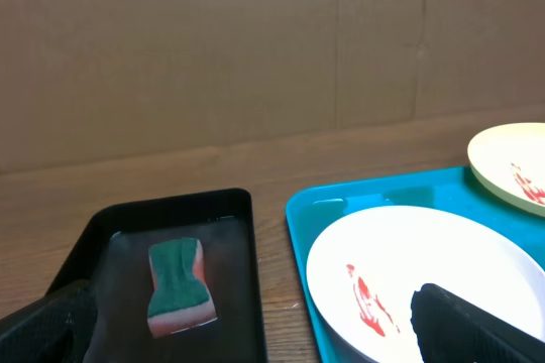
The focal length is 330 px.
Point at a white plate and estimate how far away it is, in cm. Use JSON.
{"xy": [410, 246], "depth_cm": 32.4}
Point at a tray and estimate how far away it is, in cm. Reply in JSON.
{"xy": [446, 190], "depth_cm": 40.3}
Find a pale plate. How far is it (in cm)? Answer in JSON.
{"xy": [522, 154], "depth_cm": 41.4}
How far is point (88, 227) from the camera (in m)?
0.360
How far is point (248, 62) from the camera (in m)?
0.553
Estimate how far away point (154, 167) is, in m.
0.568
